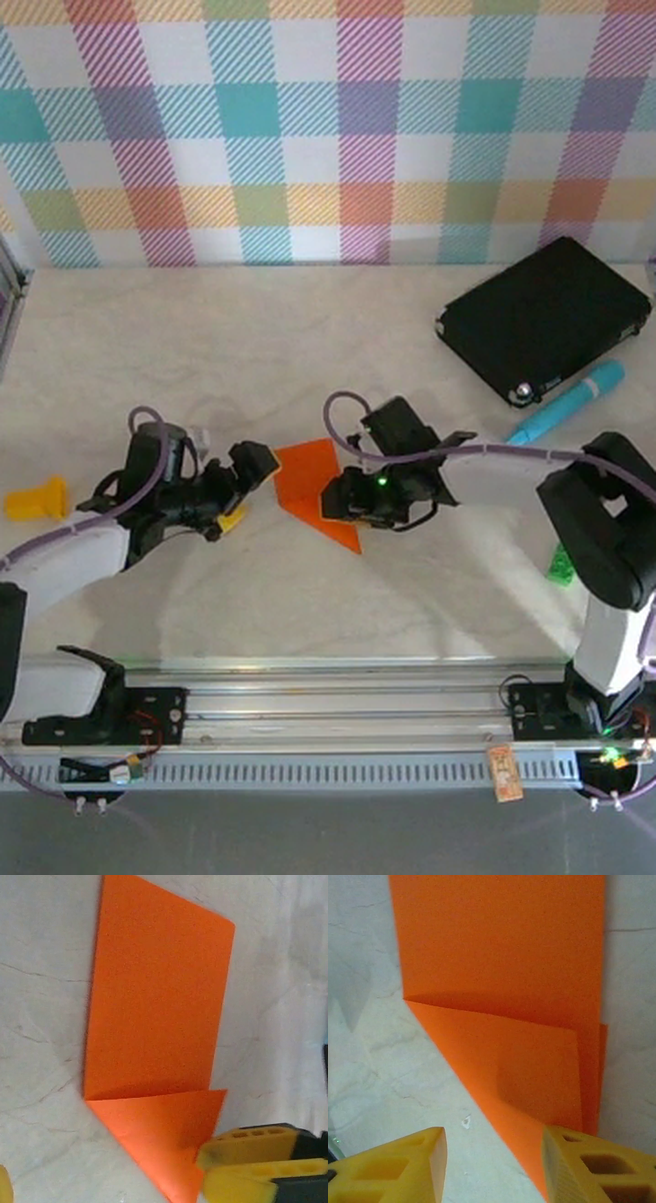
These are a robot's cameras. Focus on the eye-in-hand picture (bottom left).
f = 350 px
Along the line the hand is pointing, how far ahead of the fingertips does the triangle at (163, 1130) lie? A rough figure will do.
8 centimetres
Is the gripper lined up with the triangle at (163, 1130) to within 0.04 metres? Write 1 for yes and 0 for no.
0
